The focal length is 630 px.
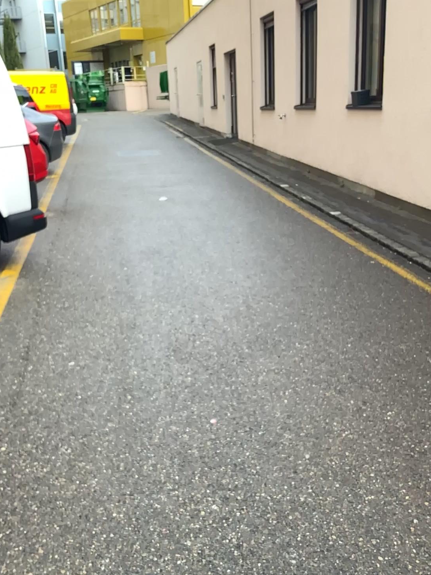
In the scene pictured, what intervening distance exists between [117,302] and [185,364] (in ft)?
4.05

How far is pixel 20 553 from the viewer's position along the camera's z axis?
2132 millimetres

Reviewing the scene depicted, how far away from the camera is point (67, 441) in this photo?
2836 mm

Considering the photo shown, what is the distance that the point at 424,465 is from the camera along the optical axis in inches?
105

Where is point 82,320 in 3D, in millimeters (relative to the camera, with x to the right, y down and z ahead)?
(-919, 228, 4351)

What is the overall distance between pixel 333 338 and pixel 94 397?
63.1 inches

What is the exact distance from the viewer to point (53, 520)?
2.29 m

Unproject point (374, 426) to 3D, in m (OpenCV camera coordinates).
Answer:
(0.75, 0.66, 2.97)

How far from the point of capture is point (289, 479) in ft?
8.39

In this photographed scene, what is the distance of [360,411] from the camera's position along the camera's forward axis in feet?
10.2

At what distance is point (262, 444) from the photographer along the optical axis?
9.24ft

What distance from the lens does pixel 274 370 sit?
357cm

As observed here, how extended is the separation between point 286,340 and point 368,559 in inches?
77.2

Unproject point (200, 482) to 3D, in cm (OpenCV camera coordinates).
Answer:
(-6, 79, 254)

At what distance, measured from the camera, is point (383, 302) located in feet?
15.5
